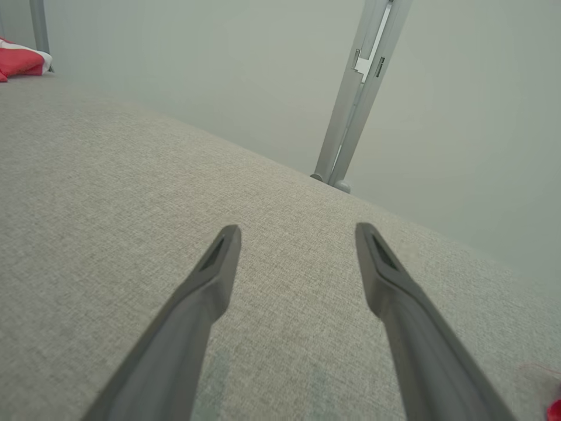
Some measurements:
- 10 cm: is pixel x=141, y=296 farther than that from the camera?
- yes
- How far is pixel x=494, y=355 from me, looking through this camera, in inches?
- 6.7 in
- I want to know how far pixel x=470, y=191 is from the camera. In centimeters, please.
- 54.9 cm
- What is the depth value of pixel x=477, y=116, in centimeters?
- 49.4 cm
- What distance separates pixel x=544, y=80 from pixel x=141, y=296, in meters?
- 0.623 m
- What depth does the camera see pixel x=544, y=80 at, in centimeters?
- 43.2 cm
